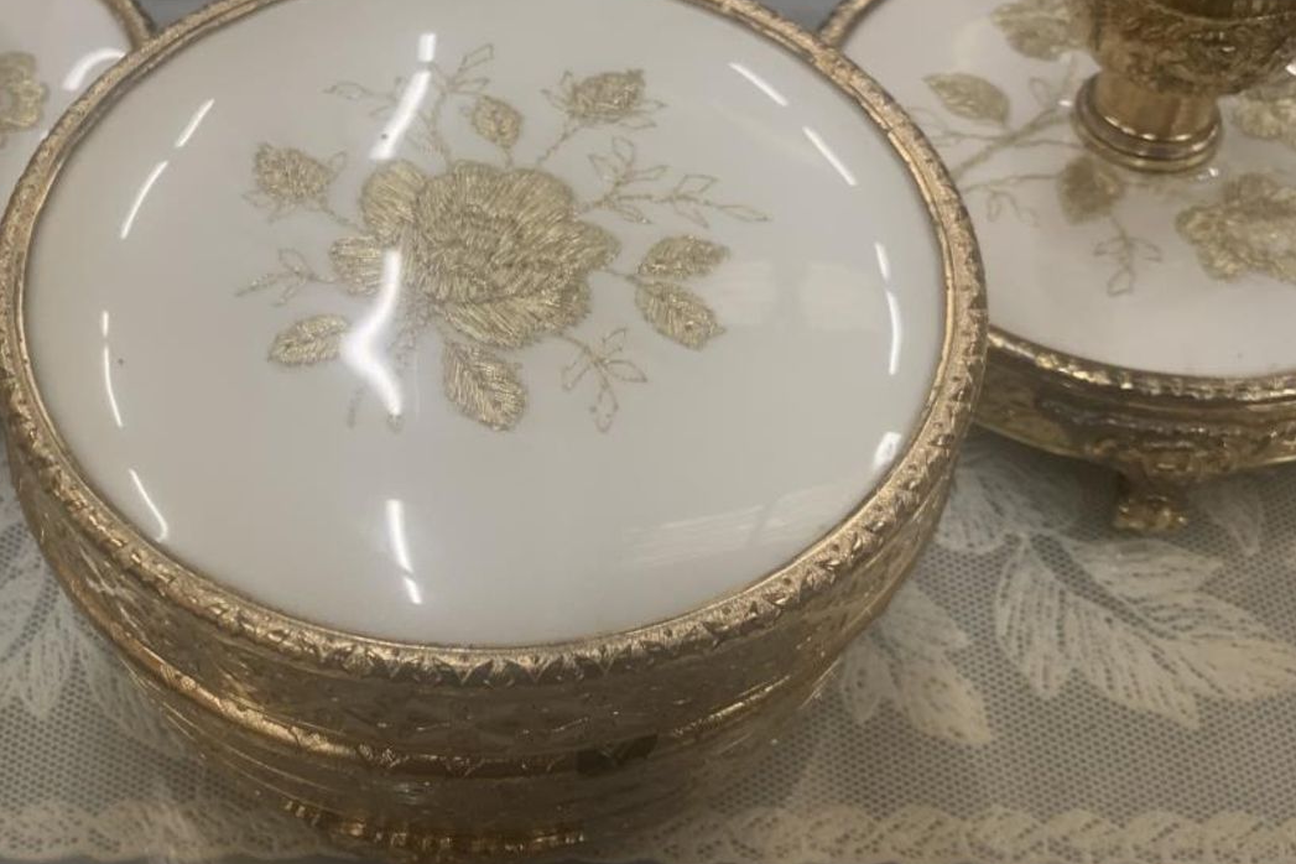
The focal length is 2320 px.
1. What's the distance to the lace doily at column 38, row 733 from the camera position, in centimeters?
26.5 centimeters
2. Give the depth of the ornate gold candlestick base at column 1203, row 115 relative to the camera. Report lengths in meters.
0.275 meters
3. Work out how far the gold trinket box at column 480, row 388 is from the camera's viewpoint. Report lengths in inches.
8.5 inches
